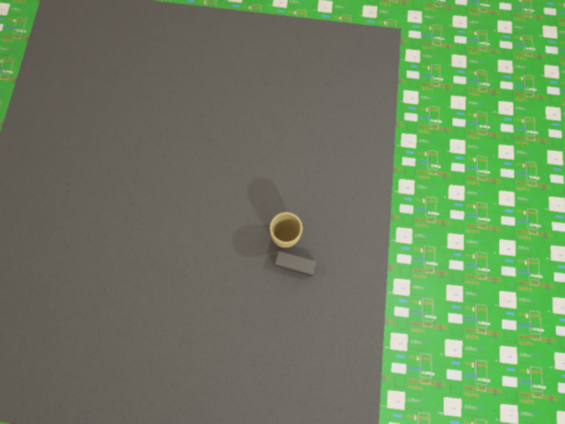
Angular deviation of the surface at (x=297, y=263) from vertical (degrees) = 90
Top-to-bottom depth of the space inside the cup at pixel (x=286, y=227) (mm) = 75
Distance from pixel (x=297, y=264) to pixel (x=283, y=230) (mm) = 81
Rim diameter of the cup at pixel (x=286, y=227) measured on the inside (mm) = 54
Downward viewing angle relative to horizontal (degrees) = 74
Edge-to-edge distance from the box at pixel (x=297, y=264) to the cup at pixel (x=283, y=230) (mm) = 9
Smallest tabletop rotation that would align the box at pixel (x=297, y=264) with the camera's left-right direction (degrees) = 16
